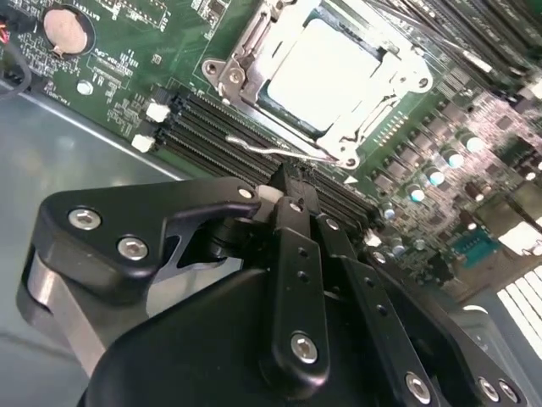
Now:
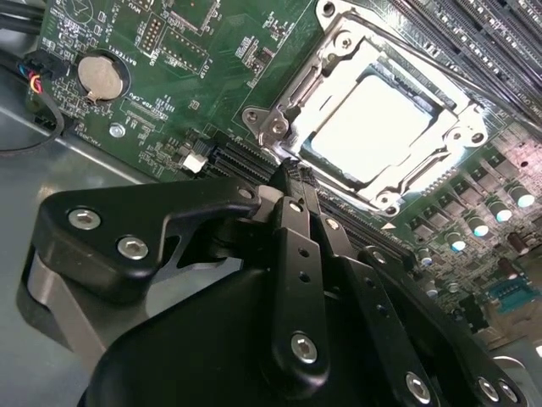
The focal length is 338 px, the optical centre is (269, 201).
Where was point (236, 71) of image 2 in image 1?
[193, 23]
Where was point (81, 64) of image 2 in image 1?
[46, 17]
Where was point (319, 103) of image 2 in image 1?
[271, 50]
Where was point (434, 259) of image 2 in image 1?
[398, 213]
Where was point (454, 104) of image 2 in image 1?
[397, 49]
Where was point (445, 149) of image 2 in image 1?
[394, 95]
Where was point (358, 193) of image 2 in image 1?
[317, 144]
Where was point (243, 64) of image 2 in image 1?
[199, 16]
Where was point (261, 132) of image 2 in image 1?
[220, 83]
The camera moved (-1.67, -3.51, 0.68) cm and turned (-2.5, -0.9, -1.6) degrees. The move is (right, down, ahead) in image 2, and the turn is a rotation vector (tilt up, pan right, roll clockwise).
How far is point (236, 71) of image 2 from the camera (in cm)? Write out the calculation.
Same point in image 1: (193, 23)
Lens distortion: small
Corrected for the turn = (193, 23) rotated by (2.5, 0.9, 1.6) degrees = (202, 2)
Shift in y = 2 - 71 = -69 px
Pixels from centre = 2 - 201 = -199 px
Depth = (focal length * move down - pixels from centre * move ahead) / shift = (338 * (-3.51) - (-199) * 0.68) / (-69) = (-1186.38 - (-135.32)) / (-69) = -1051.06 / (-69) = 15.2 cm
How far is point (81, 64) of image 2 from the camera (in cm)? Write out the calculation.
Same point in image 1: (46, 17)
Lens distortion: small
Corrected for the turn = (46, 17) rotated by (2.5, 0.9, 1.6) degrees = (53, -7)
Shift in y = -7 - 64 = -71 px
Pixels from centre = -7 - 201 = -208 px
Depth = (focal length * move down - pixels from centre * move ahead) / shift = (338 * (-3.51) - (-208) * 0.68) / (-71) = (-1186.38 - (-141.44)) / (-71) = -1044.94 / (-71) = 14.7 cm
